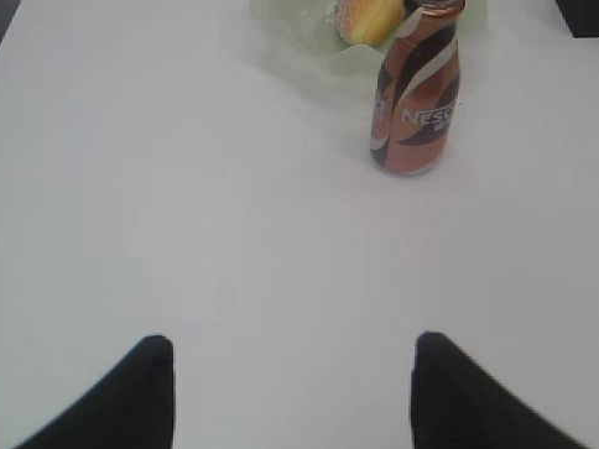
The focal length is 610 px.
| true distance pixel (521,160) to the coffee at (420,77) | 133 millimeters. |
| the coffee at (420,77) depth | 405 millimeters. |
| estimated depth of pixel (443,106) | 427 millimeters. |
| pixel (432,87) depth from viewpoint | 410 millimeters. |
